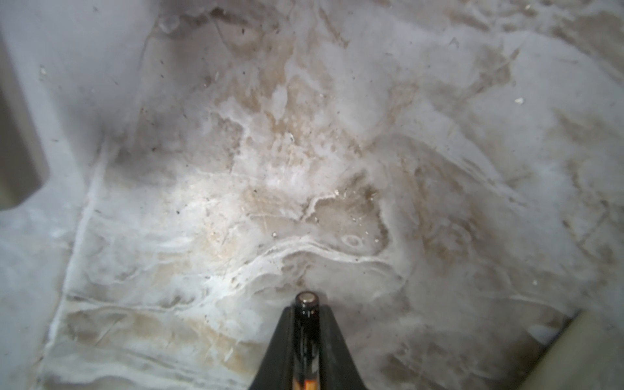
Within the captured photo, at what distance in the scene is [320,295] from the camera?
0.098m

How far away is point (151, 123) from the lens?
3.65 inches

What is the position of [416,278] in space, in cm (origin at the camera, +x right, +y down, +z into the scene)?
(4.9, 3.6, 9.8)

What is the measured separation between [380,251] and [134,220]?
108 millimetres

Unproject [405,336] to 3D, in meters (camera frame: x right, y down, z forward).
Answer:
(0.045, 0.061, 0.099)

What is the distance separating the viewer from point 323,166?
3.73 inches

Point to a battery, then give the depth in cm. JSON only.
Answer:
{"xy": [305, 337], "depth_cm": 8.8}

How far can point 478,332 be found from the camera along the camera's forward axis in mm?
100

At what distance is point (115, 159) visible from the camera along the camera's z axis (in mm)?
93

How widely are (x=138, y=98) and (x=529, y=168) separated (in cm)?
17.1

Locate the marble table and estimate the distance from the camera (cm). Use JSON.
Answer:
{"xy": [236, 152], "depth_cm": 9.4}

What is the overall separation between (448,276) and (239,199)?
99 mm

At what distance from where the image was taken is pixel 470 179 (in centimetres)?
9.6

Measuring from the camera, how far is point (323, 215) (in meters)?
0.096

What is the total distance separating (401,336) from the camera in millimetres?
99

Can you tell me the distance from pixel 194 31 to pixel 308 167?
71 mm
